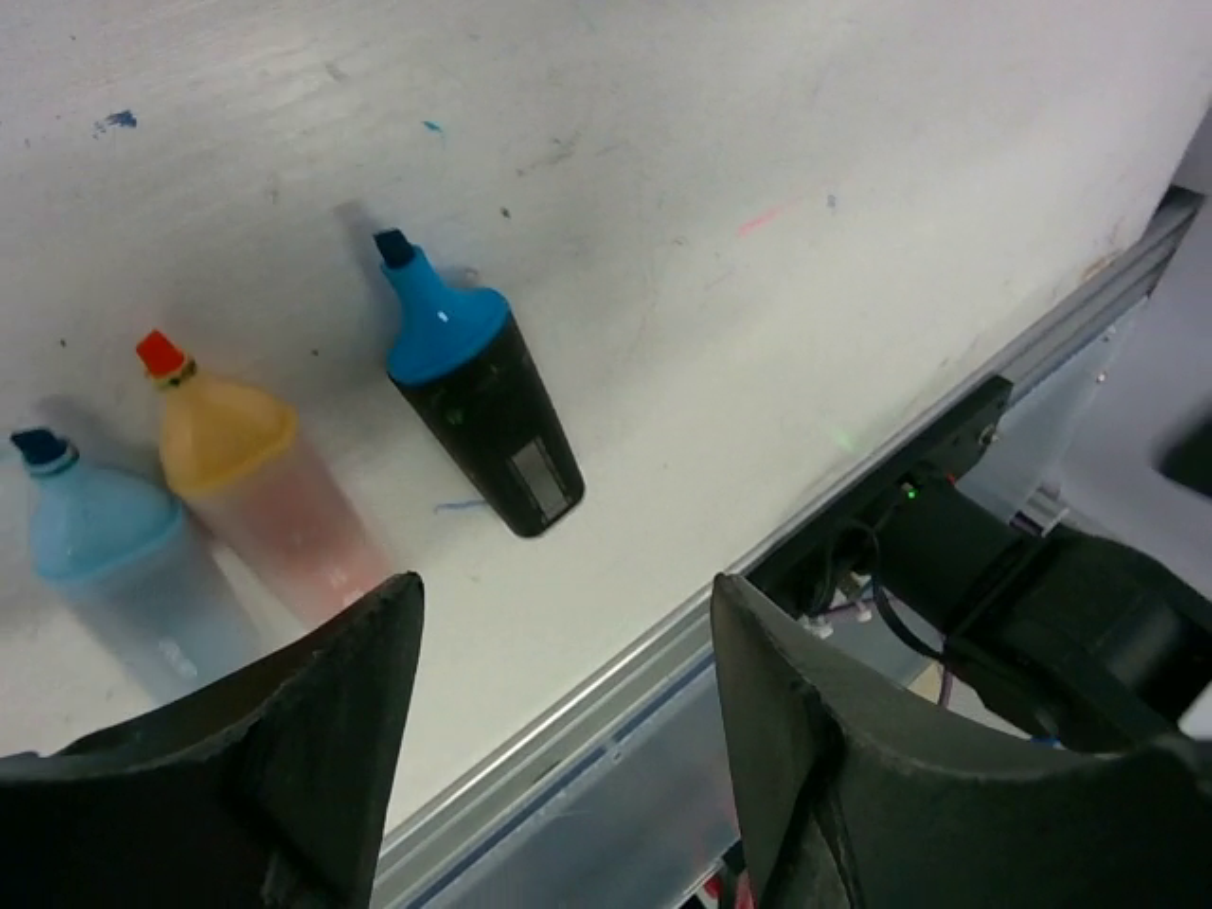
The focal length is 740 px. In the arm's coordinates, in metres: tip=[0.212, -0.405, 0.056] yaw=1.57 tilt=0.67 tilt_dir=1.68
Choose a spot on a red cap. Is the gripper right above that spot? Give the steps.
Red cap: at (158, 351)
Going straight down, the gripper lands at: (479, 475)
Gap right in the image ≈ -0.048 m
Gap up in the image ≈ 0.053 m
Image right, in the arm's axes = (cos(yaw), sin(yaw)) = (cos(1.57), sin(1.57)) = (0.001, 1.000)
Image up, in the arm's axes = (-sin(yaw), cos(yaw)) = (-1.000, 0.001)
Move = gap right * image right + gap up * image up = -0.048 * (0.001, 1.000) + 0.053 * (-1.000, 0.001) = (-0.053, -0.048) m
New position = tip + move = (0.212, -0.405) + (-0.053, -0.048) = (0.159, -0.453) m
Distance to move = sqrt((-0.053)^2 + (-0.048)^2) = 0.072 m
Lined up (within 0.02 m)? 0.072 >= 0.02, so no
